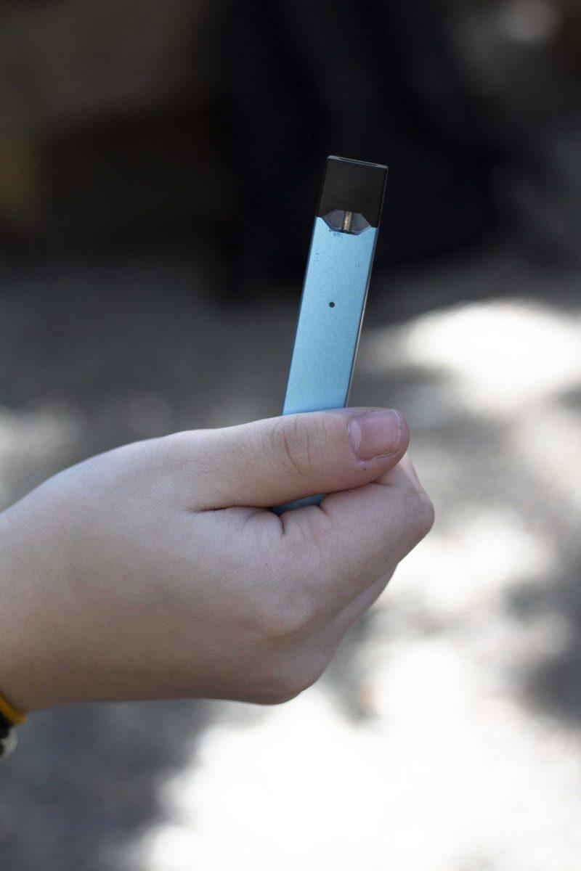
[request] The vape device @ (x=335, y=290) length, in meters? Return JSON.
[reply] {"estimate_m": 0.087}
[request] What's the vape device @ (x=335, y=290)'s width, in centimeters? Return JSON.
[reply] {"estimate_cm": 1.6}
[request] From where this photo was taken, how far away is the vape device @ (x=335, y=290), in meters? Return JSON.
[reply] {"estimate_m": 0.391}
